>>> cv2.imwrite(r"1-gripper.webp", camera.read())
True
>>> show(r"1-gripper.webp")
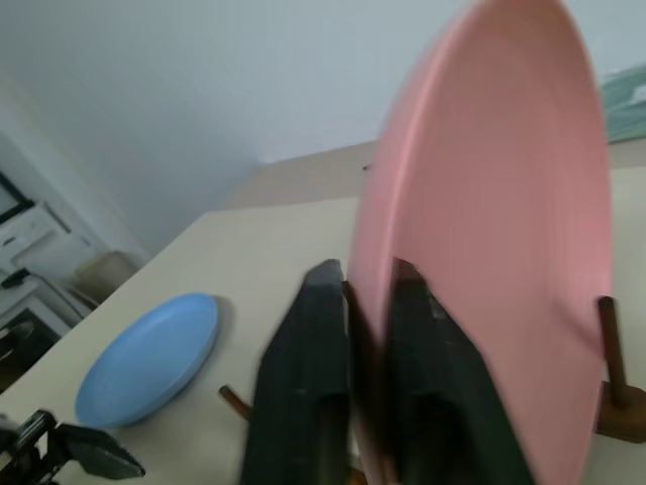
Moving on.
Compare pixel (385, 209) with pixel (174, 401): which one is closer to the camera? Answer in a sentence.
That would be pixel (385, 209).
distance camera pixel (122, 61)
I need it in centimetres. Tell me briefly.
Around 93.8 centimetres.
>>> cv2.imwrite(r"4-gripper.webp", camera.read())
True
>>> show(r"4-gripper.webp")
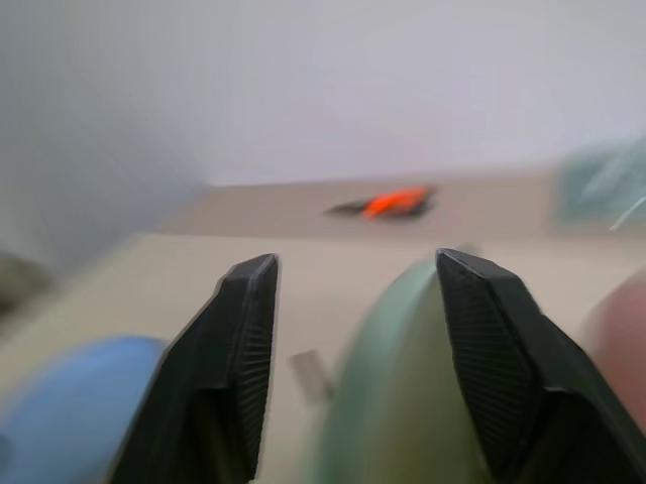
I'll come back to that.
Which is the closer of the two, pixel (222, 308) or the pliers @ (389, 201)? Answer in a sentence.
Pixel (222, 308) sits closer.
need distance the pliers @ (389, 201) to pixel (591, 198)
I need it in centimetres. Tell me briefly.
24.2 centimetres
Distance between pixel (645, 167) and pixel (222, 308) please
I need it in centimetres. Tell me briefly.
About 51.1 centimetres apart.
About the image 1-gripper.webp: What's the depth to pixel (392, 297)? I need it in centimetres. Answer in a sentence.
Its depth is about 7.3 centimetres.
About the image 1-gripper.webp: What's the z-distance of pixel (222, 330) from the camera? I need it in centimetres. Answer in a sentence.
That's 48.8 centimetres.
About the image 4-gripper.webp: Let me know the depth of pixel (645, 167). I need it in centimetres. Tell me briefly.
Estimated at 41.8 centimetres.
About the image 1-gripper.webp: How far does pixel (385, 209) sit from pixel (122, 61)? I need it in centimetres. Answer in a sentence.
I get 107.4 centimetres.
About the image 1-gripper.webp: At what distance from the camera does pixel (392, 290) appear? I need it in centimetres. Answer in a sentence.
It's about 7.4 centimetres away.
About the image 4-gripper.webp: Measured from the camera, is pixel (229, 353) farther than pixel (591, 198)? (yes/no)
no
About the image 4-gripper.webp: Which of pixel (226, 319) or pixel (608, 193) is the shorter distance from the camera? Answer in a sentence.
Pretty sure it's pixel (226, 319).
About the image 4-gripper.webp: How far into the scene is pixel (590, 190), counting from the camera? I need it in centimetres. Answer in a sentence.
I'd say 43.7 centimetres.
